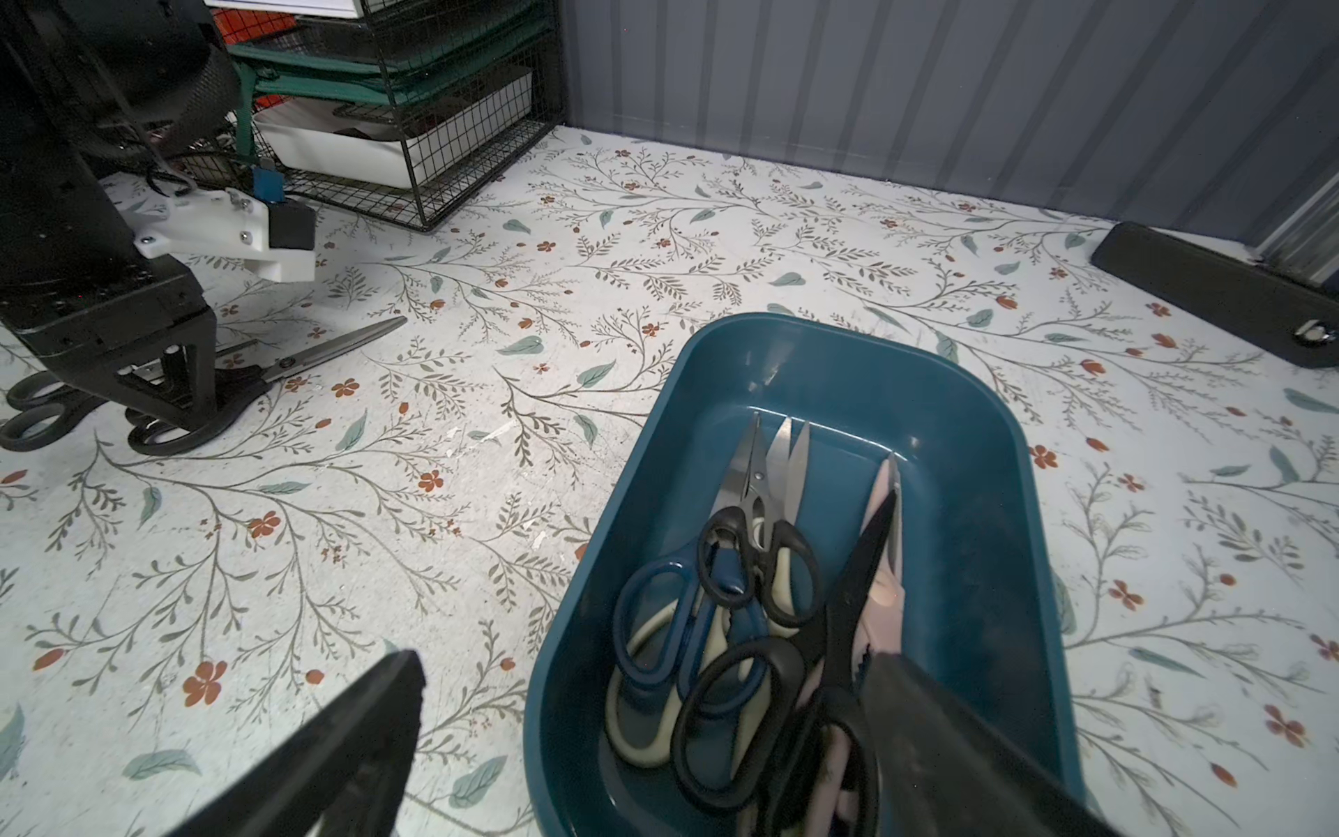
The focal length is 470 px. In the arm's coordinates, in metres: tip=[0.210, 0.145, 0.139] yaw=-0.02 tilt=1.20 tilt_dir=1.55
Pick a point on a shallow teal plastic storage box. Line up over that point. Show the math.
Shallow teal plastic storage box: at (881, 396)
Going straight down, the gripper lands at: (650, 767)
Gap right in the picture ≈ 0.132 m
Gap up in the picture ≈ 0.163 m
Picture right, in the arm's axes = (cos(yaw), sin(yaw)) = (cos(-0.02), sin(-0.02)) = (1.000, -0.020)
Picture up, in the arm's axes = (-sin(yaw), cos(yaw)) = (0.020, 1.000)
Move = gap right × picture right + gap up × picture up = 0.132 × (1.000, -0.020) + 0.163 × (0.020, 1.000) = (0.135, 0.160) m
Target = tip + move = (0.210, 0.145) + (0.135, 0.160) = (0.345, 0.305) m
Length of the move = √(0.135² + 0.160²) = 0.209 m
Lined up before moving (within 0.02 m)? 0.209 ≥ 0.02, so no
